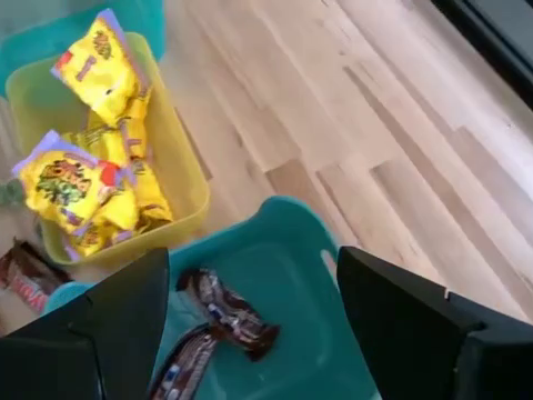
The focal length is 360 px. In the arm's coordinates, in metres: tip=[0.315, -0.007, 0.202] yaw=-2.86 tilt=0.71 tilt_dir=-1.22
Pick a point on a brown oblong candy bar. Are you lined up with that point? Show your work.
Brown oblong candy bar: at (181, 372)
Where the gripper would land if lowered straight down: (251, 306)
Gap right in the image ≈ -0.051 m
Gap up in the image ≈ -0.048 m
Image right, in the arm's axes = (cos(yaw), sin(yaw)) = (cos(-2.86), sin(-2.86)) = (-0.961, -0.278)
Image up, in the arm's axes = (-sin(yaw), cos(yaw)) = (0.278, -0.961)
Move = gap right * image right + gap up * image up = -0.051 * (-0.961, -0.278) + (-0.048) * (0.278, -0.961) = (0.036, 0.060) m
New position = tip + move = (0.315, -0.007) + (0.036, 0.060) = (0.351, 0.053) m
Length of the move = sqrt(0.036^2 + 0.060^2) = 0.070 m
Lined up (within 0.02 m)? 0.070 >= 0.02, so no
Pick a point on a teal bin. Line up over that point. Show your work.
Teal bin: at (13, 32)
Where the gripper would land if lowered straight down: (251, 306)
Gap right in the image ≈ -0.262 m
Gap up in the image ≈ 0.296 m
Image right, in the arm's axes = (cos(yaw), sin(yaw)) = (cos(-2.86), sin(-2.86)) = (-0.961, -0.278)
Image up, in the arm's axes = (-sin(yaw), cos(yaw)) = (0.278, -0.961)
Move = gap right * image right + gap up * image up = -0.262 * (-0.961, -0.278) + 0.296 * (0.278, -0.961) = (0.334, -0.212) m
New position = tip + move = (0.315, -0.007) + (0.334, -0.212) = (0.649, -0.219) m
Length of the move = sqrt(0.334^2 + (-0.212)^2) = 0.396 m
Lined up before the move (within 0.02 m)? 0.396 >= 0.02, so no
